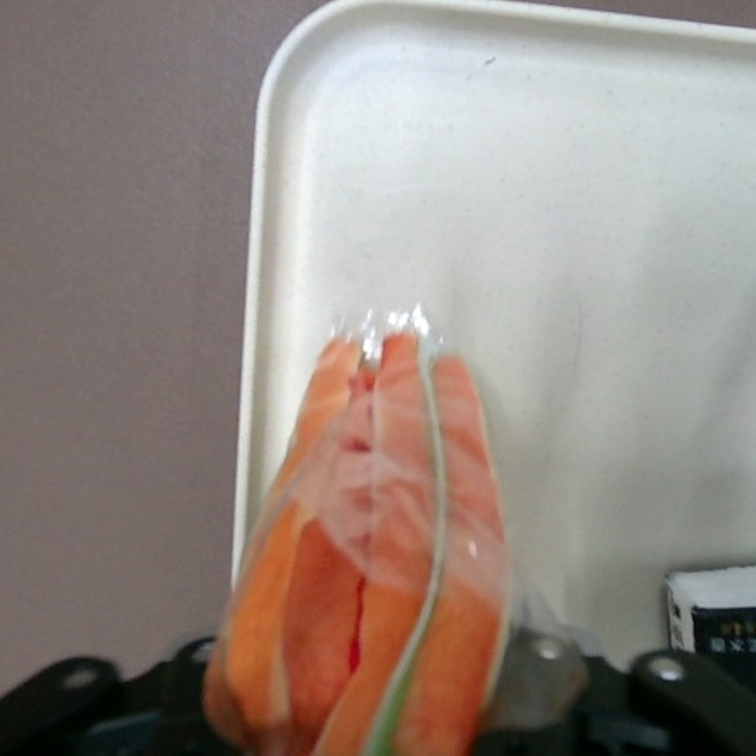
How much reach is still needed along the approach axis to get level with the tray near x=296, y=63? ~3.8 cm
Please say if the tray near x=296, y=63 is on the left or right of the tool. left
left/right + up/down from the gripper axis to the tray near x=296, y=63 left by 2.9 cm, up by 12.8 cm
